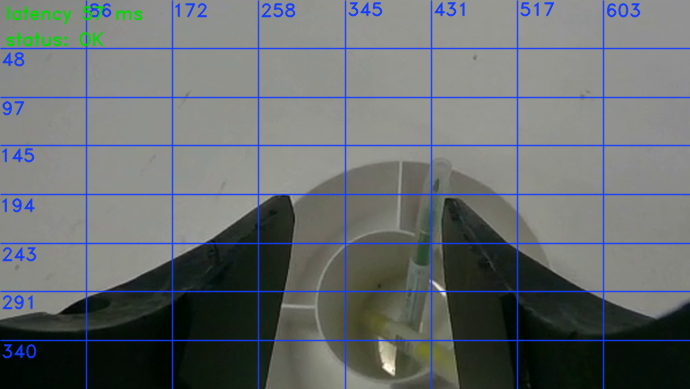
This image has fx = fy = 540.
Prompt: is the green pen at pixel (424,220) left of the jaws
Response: no

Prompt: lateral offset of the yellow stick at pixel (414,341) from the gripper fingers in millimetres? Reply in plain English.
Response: 18 millimetres to the right to line up with the yellow stick at pixel (414,341).

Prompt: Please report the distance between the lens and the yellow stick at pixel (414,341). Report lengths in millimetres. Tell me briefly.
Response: About 217 millimetres.

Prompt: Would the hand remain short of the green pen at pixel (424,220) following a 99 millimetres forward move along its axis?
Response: no

